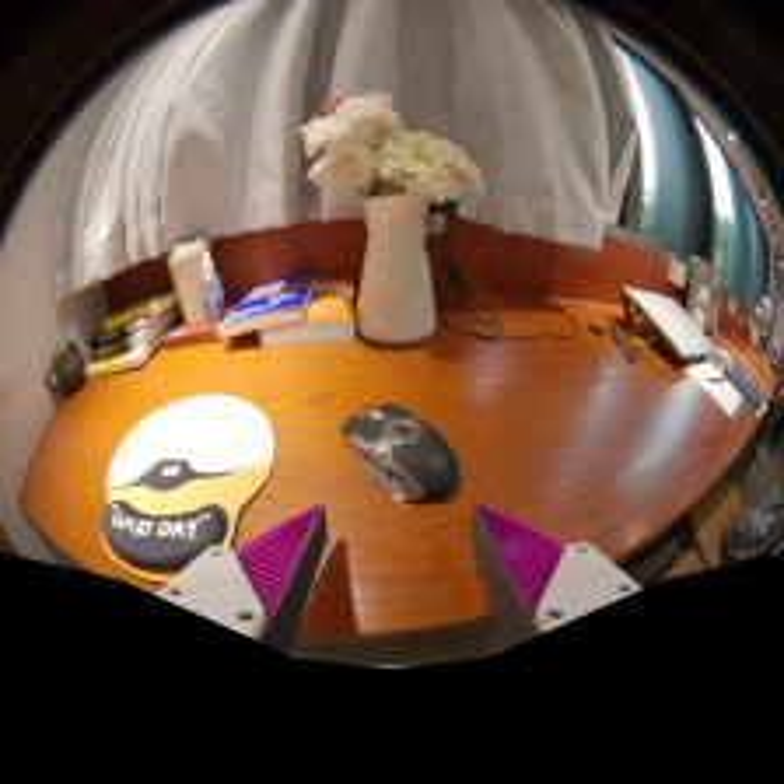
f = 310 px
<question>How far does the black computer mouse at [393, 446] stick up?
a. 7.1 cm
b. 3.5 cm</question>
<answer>b</answer>
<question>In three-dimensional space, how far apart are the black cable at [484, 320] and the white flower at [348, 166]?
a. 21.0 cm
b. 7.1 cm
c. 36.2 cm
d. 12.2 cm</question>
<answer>c</answer>
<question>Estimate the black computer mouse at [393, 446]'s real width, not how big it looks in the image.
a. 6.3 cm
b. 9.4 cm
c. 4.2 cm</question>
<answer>a</answer>
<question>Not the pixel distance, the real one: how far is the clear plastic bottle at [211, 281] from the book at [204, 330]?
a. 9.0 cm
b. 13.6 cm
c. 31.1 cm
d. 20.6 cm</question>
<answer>a</answer>
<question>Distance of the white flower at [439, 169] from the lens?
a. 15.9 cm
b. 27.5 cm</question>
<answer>b</answer>
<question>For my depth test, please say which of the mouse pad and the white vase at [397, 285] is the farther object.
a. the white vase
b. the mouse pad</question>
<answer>a</answer>
